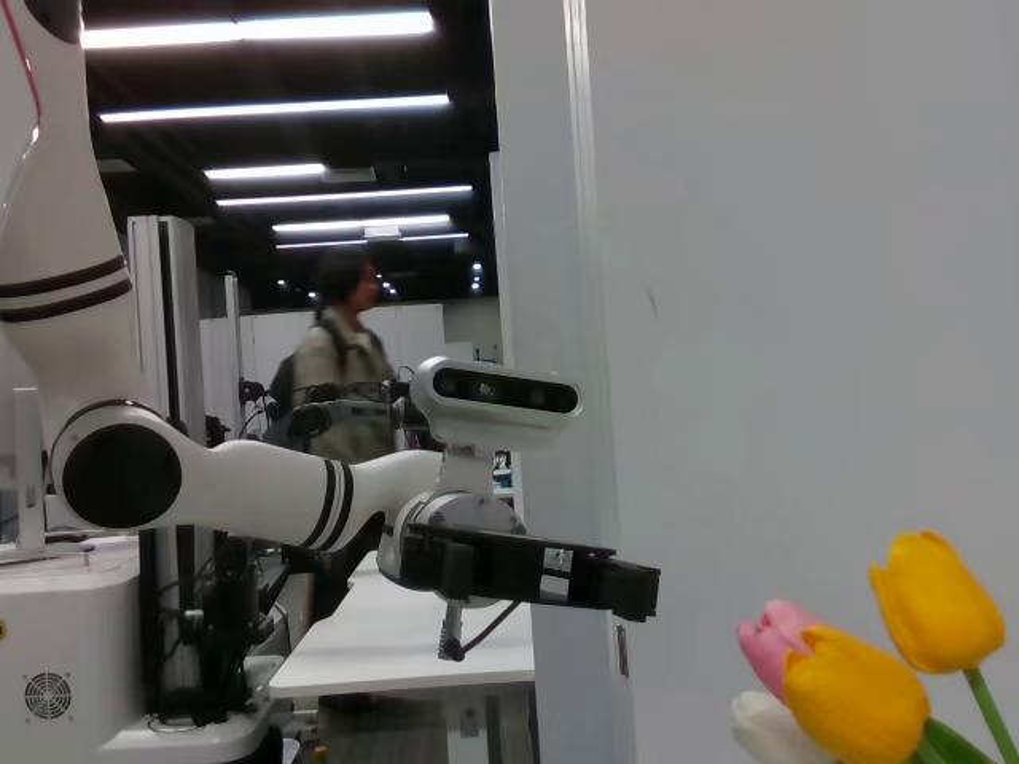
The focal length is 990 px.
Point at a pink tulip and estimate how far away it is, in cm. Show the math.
Location: (773, 637)
Edges: (756, 673), (792, 604)
Span in pixels = √((792 − 756)² + (673 − 604)²) = 78 px
Actual span ≈ 2.9 cm
Distance = focal length × actual span ÷ span in pixels = 990 × 2.9 ÷ 78 = 36.8 cm
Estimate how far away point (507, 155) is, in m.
1.403
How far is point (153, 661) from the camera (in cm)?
185.4
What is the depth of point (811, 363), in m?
0.835
